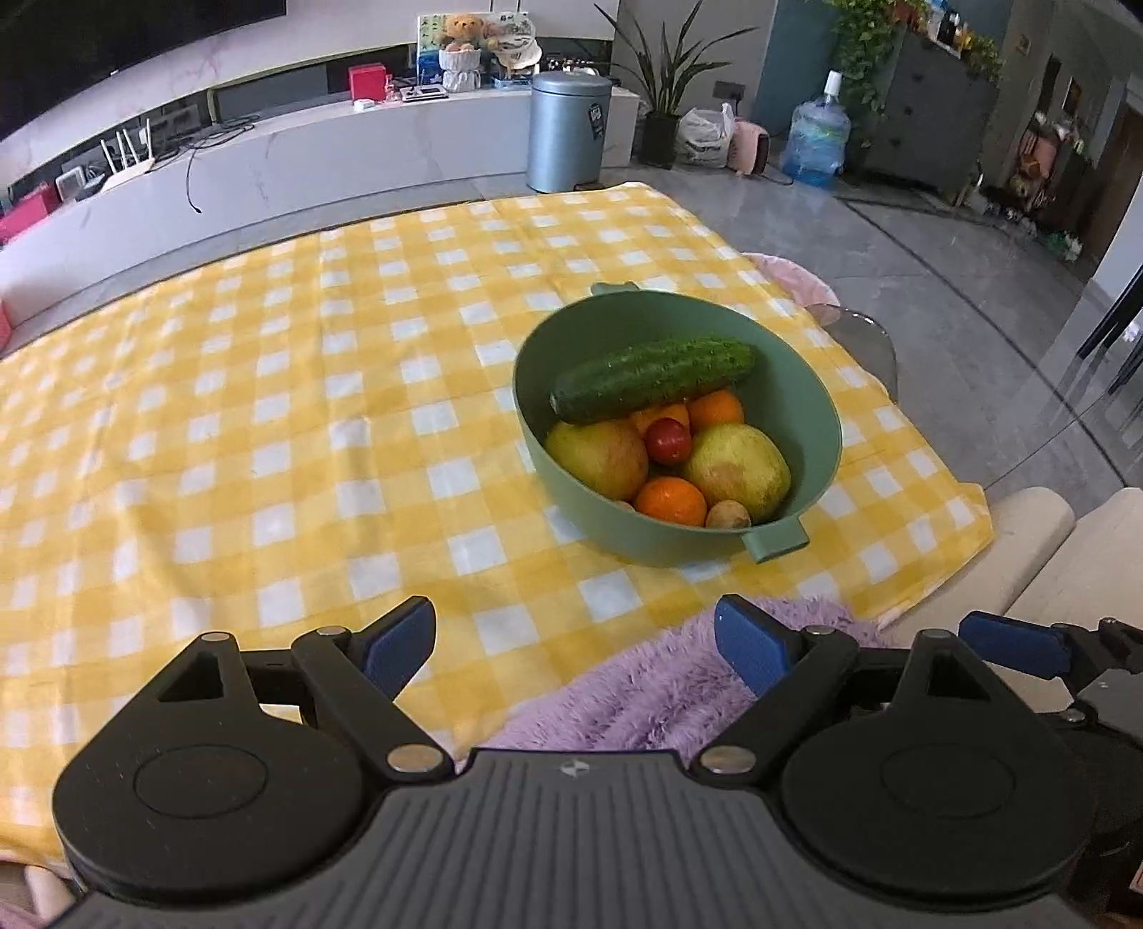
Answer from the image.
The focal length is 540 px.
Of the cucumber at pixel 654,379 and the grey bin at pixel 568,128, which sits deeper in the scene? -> grey bin
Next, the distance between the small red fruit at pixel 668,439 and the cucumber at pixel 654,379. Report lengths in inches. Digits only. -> 1.8
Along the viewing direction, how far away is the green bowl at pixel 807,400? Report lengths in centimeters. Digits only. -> 34.4
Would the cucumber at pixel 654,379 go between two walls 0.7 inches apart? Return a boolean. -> False
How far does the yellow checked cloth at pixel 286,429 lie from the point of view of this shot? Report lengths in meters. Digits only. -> 0.345
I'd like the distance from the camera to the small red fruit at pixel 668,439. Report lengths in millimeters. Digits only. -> 345
